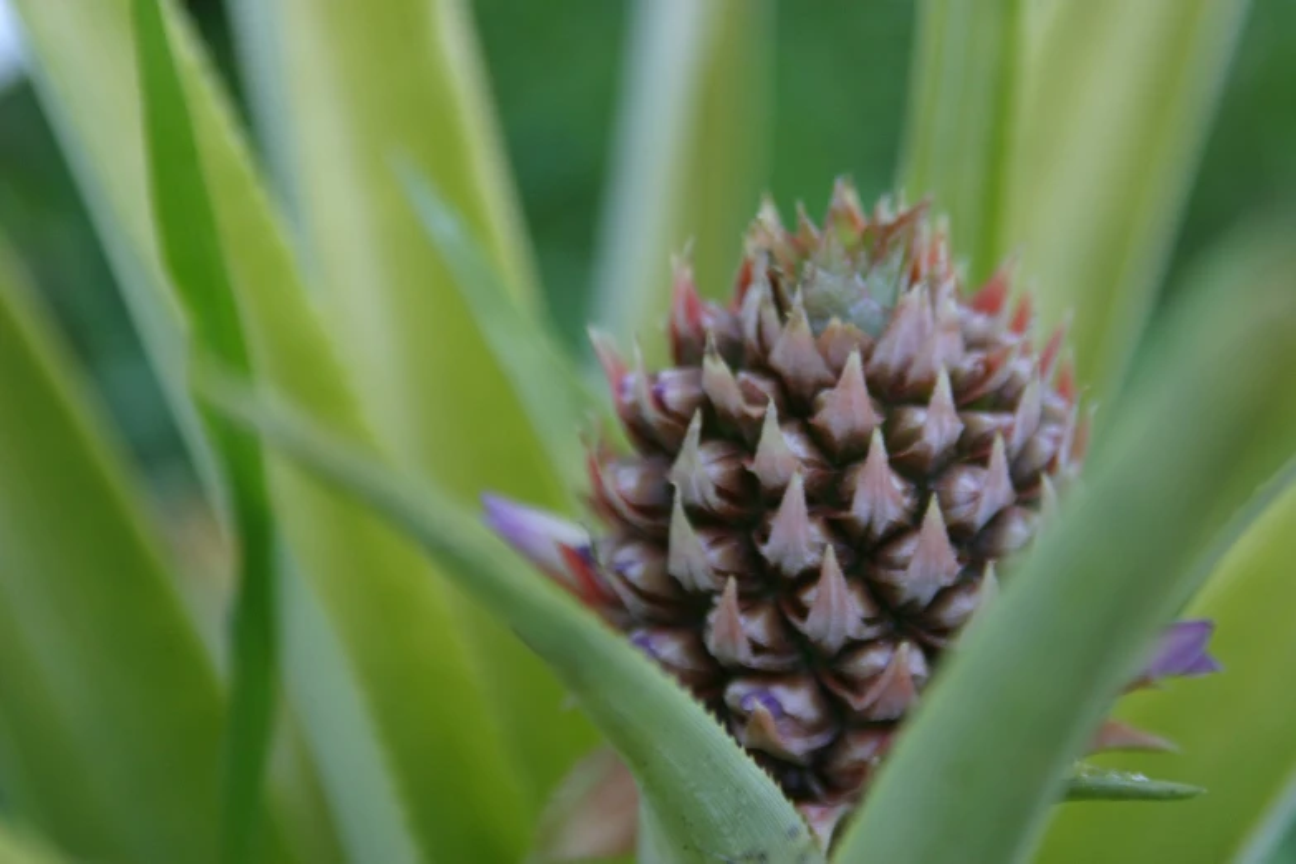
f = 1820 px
Is the brown tip on bract @ column 879, row 492 or is the green leaf @ column 510, row 333 the farther one from the camera? The green leaf
how far away is the pink spike @ column 540, row 538 from the camera in this shot
I need it in centimeters. 30.1 cm
To pick up the brown tip on bract @ column 879, row 492, how wide is it across? I need it in centimeters. 0.9 cm
Quick check: width of the pink spike @ column 540, row 538? I need it in centimeters. 0.8 cm
